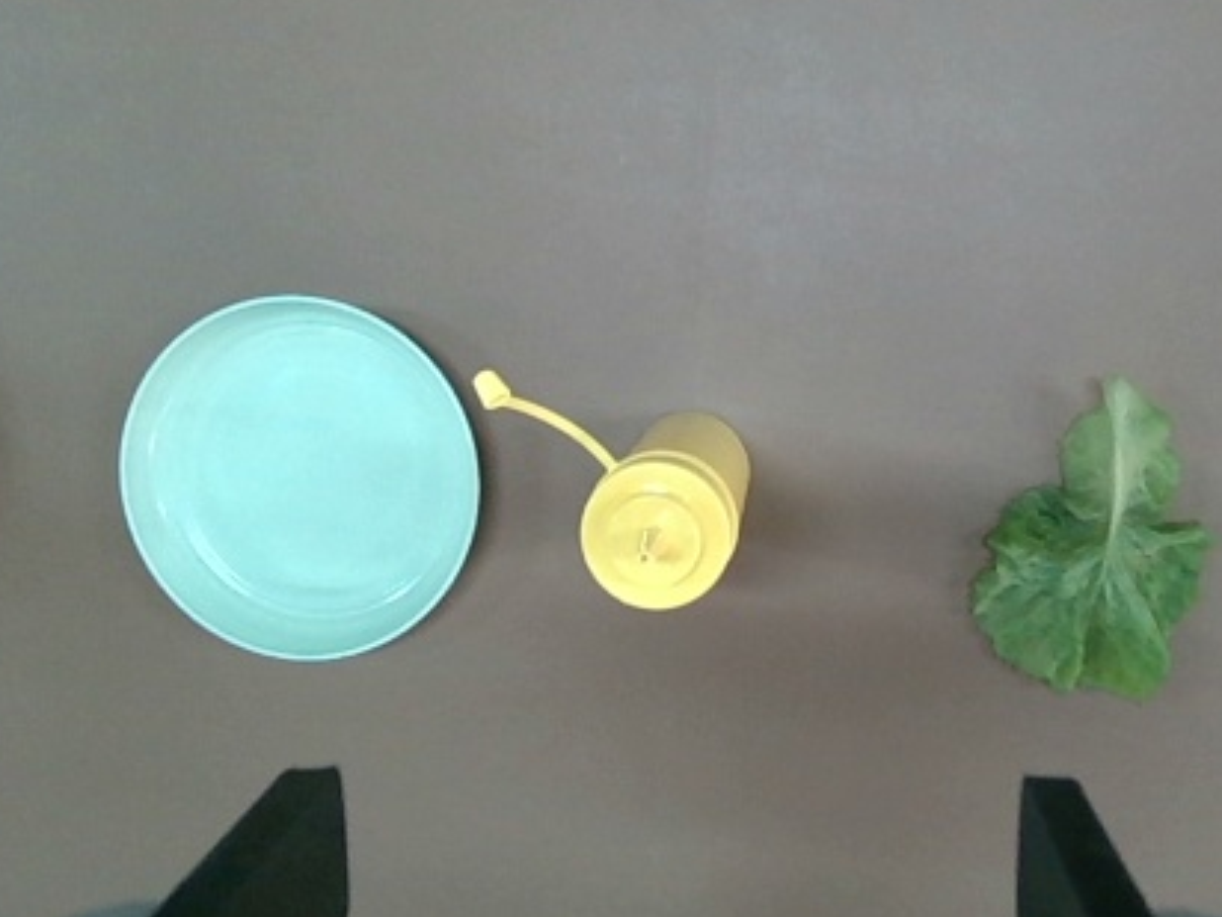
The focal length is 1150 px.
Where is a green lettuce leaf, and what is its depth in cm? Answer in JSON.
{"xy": [1095, 580], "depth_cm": 60.4}
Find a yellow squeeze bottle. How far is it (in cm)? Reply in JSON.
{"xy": [659, 514], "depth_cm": 45.3}
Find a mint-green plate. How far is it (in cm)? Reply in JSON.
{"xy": [298, 479], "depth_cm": 63.2}
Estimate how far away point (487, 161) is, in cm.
61.6
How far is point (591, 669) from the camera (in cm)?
64.1
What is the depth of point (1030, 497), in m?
0.618
